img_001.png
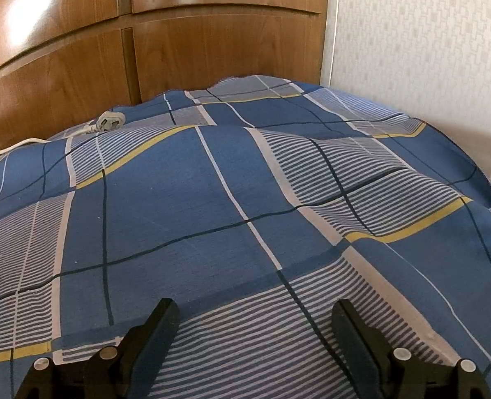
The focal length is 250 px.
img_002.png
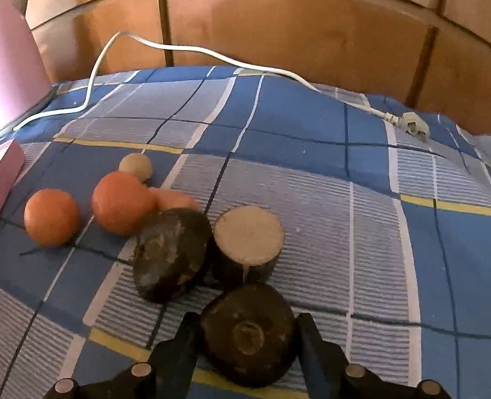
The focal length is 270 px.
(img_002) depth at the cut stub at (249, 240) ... 12 centimeters.
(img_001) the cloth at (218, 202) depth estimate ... 17 centimeters.
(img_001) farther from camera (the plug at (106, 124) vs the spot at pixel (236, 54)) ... The spot at pixel (236, 54).
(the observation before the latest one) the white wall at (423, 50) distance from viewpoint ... 27 centimeters.
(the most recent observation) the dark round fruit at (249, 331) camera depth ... 9 centimeters.
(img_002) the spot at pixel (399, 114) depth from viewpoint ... 30 centimeters.
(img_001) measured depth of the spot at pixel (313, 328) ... 10 centimeters.
